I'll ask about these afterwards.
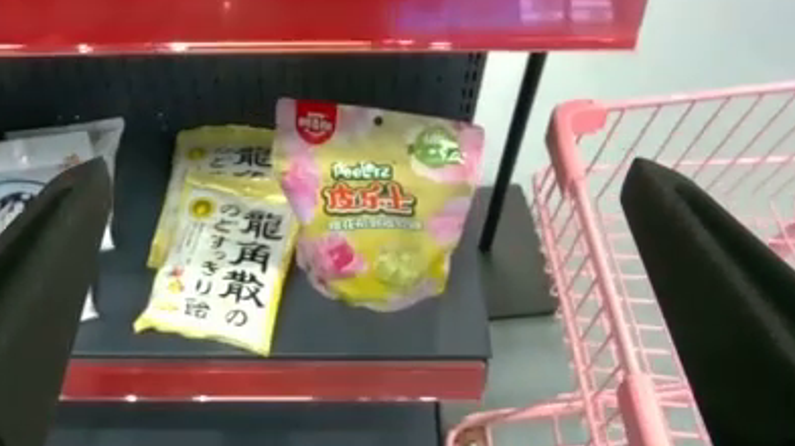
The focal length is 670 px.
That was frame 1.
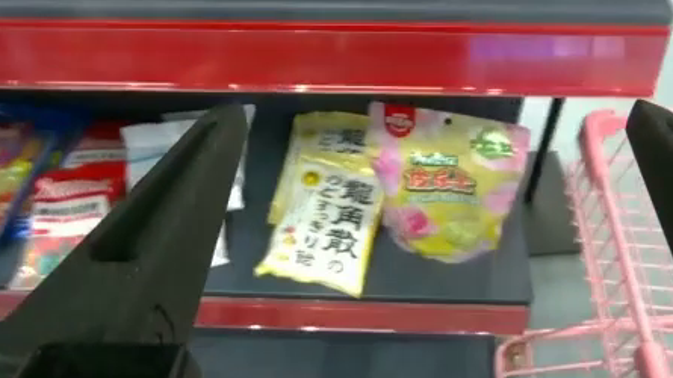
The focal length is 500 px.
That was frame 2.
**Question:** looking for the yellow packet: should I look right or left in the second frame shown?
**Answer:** right

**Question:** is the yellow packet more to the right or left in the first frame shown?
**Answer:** left

